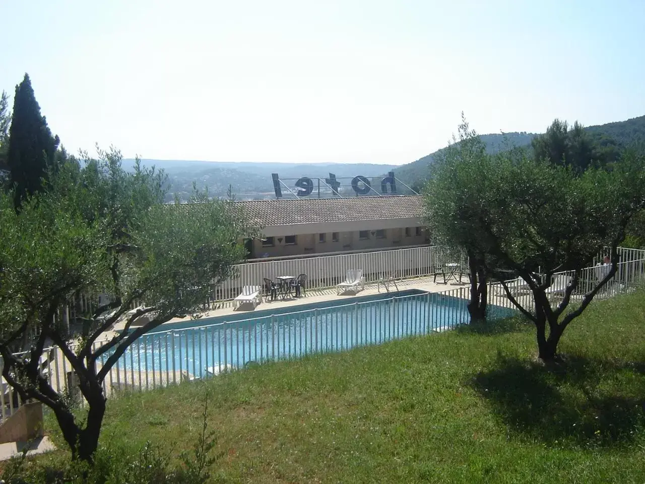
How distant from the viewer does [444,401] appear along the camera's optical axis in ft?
25.1

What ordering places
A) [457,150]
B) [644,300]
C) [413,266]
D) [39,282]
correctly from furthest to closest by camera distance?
[413,266] > [644,300] > [457,150] > [39,282]

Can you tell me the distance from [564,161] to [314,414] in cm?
659

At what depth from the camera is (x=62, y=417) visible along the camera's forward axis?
5.64 meters

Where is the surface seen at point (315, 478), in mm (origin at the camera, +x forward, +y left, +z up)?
(5664, 72, -2507)

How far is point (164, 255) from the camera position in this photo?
5.55 meters

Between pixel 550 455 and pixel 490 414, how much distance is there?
1.33 meters

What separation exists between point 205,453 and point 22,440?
3.25m

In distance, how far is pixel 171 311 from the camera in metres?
5.66

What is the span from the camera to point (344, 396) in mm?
7918

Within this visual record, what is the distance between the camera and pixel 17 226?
527 centimetres

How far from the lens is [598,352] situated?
9.45 metres

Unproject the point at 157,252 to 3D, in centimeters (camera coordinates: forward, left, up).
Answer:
(557, 172, -11)

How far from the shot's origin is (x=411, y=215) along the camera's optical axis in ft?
90.3

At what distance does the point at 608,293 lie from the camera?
49.2ft

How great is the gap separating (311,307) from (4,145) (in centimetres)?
1287

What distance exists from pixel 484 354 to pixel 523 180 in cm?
327

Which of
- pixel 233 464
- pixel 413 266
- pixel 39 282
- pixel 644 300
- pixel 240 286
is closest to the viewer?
pixel 39 282

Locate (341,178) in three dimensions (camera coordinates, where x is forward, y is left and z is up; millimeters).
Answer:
(36344, -1288, 4310)

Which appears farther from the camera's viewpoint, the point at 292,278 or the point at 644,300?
the point at 292,278

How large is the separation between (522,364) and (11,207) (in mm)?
7923

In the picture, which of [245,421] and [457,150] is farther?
[457,150]

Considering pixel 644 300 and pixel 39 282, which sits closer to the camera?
pixel 39 282
